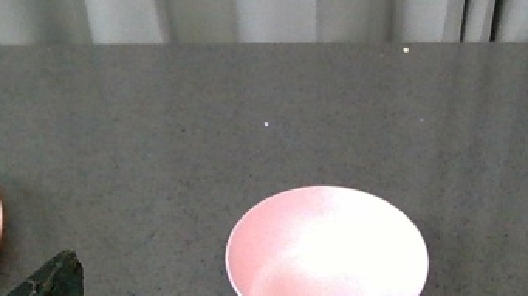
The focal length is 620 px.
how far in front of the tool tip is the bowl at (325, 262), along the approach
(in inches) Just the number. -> 9.6
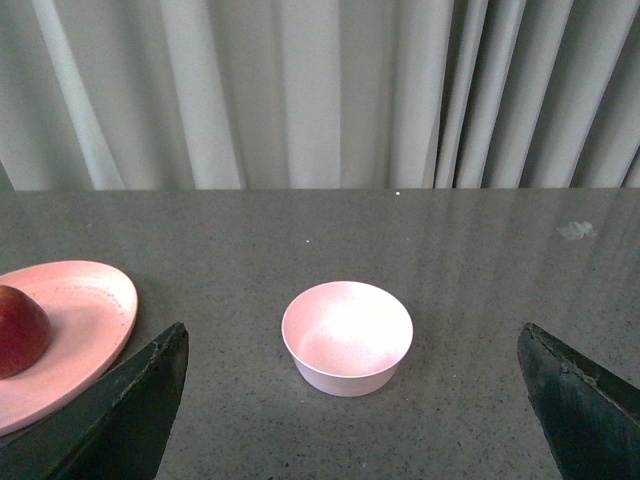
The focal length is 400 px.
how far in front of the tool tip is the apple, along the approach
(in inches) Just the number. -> 8.0
